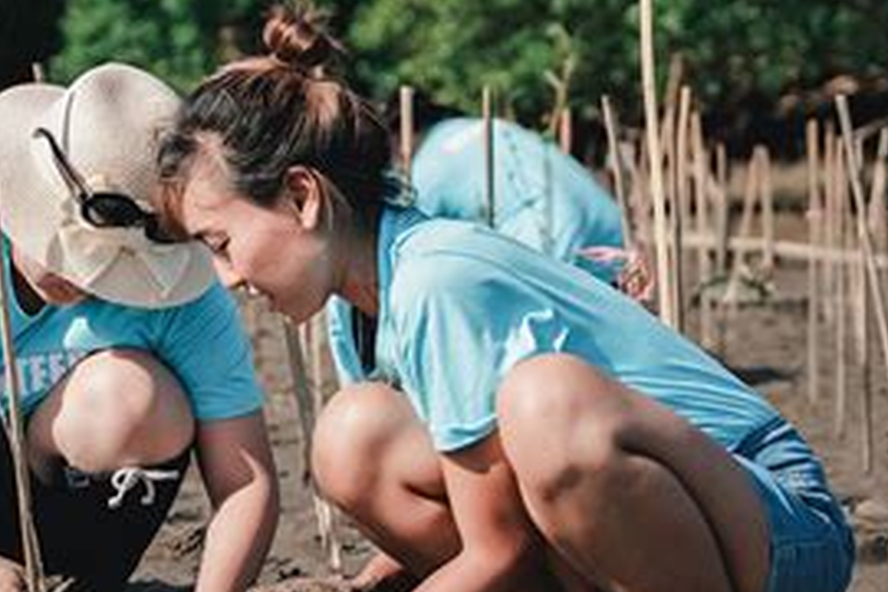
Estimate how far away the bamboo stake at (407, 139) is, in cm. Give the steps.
Endpoints: (407, 84), (407, 183)
True size ≈ 19.2 cm
Size in pixels = 183 - 84 = 99 px
Focal length ≈ 2100 px
Distance = focal length * true size / size in pixels = 2100 * 19.2 / 99 = 407.3 cm
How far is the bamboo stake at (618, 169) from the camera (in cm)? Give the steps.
Endpoints: (604, 94), (629, 256)
True size ≈ 30.2 cm
Size in pixels = sqrt((629 - 604)^2 + (256 - 94)^2) = 164 px
Distance = focal length * true size / size in pixels = 2100 * 30.2 / 164 = 386.7 cm
